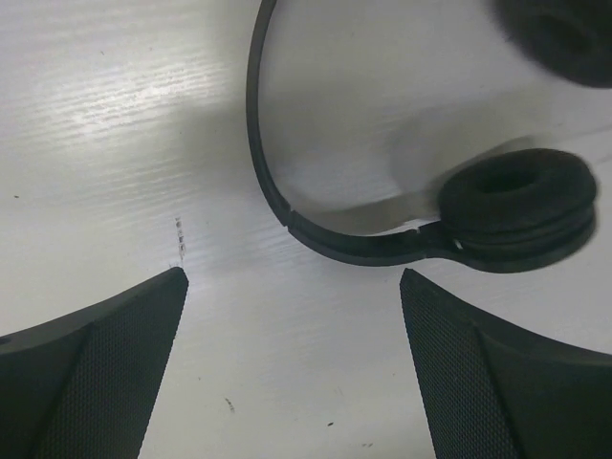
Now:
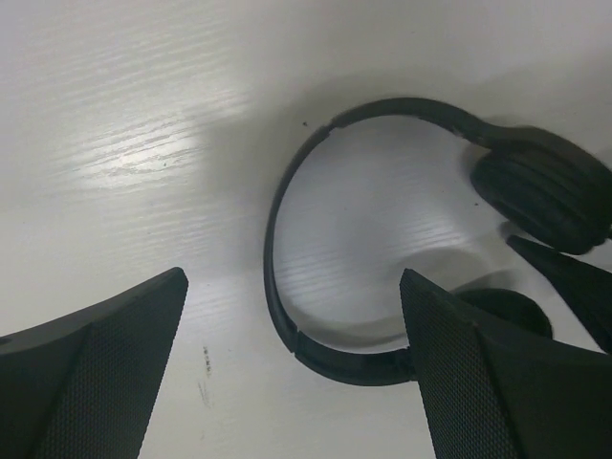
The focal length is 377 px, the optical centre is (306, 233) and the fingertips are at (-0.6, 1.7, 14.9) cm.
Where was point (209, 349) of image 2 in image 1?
[183, 221]
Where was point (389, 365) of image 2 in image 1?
[398, 244]
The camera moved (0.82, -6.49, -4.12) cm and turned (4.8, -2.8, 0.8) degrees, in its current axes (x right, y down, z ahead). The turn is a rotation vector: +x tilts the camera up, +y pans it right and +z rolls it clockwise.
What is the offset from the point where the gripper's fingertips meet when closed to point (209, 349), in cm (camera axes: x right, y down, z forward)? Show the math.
Match in image 1: (183, 221)
Lens distortion: small
With the camera's turn undone = (183, 221) rotated by (-4.8, 2.8, -0.8) degrees = (203, 254)
Shift in y = 254 - 349 = -95 px
Pixels from centre = 254 - 233 = 21 px
Depth = (focal length * move down - pixels from centre * move ahead) / shift = (377 * (-6.49) - 21 * (-4.12)) / (-95) = (-2446.73 - (-86.52)) / (-95) = -2360.21 / (-95) = 24.8 cm
Right of the camera = (x - centre x) * depth / focal length = (209 - 306) * 24.8 / 377 = -6.4 cm
Down from the camera = (y - centre y) * depth / focal length = (349 - 233) * 24.8 / 377 = 7.6 cm
Offset = (right, down, depth) - fingertips = (-6.4, 7.6, 24.8) - (-0.6, 1.7, 14.9) = (-5.8, 5.9, 9.9) cm
Between the fingers? no
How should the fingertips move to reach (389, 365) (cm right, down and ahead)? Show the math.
Match in image 1: (398, 244)
Lens distortion: small
With the camera's turn undone = (398, 244) rotated by (-4.8, 2.8, -0.8) degrees = (419, 275)
Shift in y = 275 - 365 = -90 px
Pixels from centre = 275 - 233 = 42 px
Depth = (focal length * move down - pixels from centre * move ahead) / shift = (377 * (-6.49) - 42 * (-4.12)) / (-90) = (-2446.73 - (-173.04)) / (-90) = -2273.69 / (-90) = 25.3 cm
Right of the camera: about 5.7 cm
Down from the camera: about 9.0 cm
Offset = (right, down, depth) - fingertips = (5.7, 9.0, 25.3) - (-0.6, 1.7, 14.9) = (6.3, 7.3, 10.4) cm
Between the fingers? no
